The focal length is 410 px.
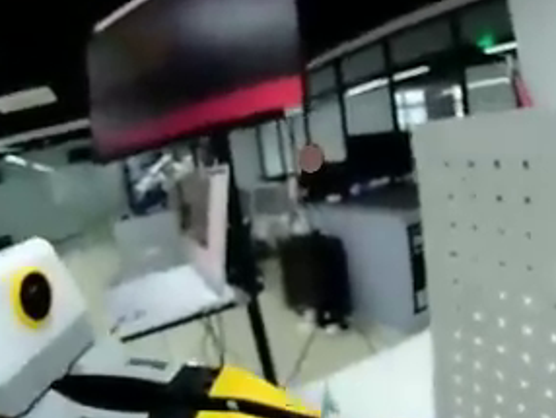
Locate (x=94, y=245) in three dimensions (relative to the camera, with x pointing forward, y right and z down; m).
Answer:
(5.225, -2.529, 0.458)

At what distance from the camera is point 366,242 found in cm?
248.8

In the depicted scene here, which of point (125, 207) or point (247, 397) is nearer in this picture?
point (247, 397)

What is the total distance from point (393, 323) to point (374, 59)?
325.7cm

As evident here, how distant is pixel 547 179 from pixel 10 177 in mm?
6168

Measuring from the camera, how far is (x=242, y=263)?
3.022 ft

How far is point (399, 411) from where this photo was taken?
19.73 inches

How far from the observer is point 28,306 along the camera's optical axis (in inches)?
6.15

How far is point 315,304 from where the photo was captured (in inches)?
105.53

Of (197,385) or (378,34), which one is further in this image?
(378,34)

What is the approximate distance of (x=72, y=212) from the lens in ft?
17.07

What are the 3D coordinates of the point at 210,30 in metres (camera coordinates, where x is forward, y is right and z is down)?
(0.690, -0.131, -0.320)

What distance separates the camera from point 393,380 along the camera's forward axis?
1.916 ft

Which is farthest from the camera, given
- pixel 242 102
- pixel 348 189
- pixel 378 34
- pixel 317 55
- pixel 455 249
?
pixel 317 55

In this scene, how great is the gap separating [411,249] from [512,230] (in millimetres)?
2068

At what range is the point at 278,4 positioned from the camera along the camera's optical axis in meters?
0.61

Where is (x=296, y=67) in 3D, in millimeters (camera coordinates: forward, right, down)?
(617, 23, -221)

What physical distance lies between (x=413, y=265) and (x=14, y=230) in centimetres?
526.4

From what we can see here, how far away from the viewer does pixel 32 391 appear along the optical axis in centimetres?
14.8

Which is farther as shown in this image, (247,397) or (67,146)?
(67,146)

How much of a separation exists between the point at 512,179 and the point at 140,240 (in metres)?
4.09

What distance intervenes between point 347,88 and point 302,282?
3.00 meters

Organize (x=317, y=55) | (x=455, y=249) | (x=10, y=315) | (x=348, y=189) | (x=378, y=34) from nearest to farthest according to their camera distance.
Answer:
(x=10, y=315), (x=455, y=249), (x=348, y=189), (x=378, y=34), (x=317, y=55)
